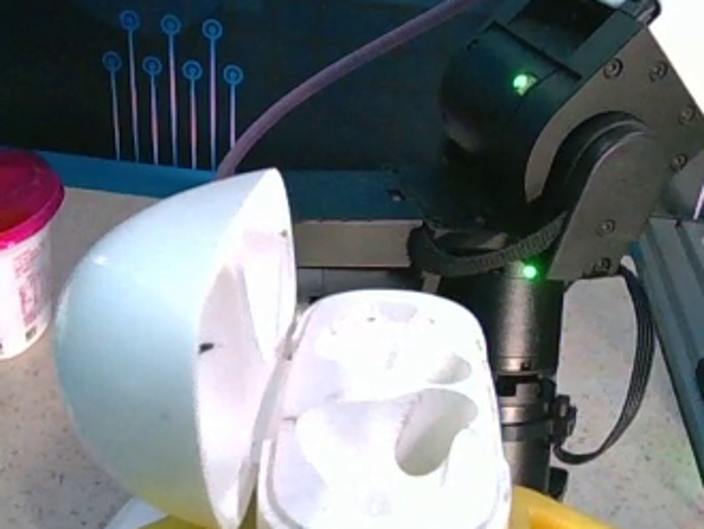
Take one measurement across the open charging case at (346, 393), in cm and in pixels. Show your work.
Real size ≈ 3.2 cm
Endpoints: (203, 525), (448, 301)
Size in pixels = √((448 − 203)² + (525 − 301)²) = 332 px
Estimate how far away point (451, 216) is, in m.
0.279
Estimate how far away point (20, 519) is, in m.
0.419
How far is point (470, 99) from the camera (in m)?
0.289
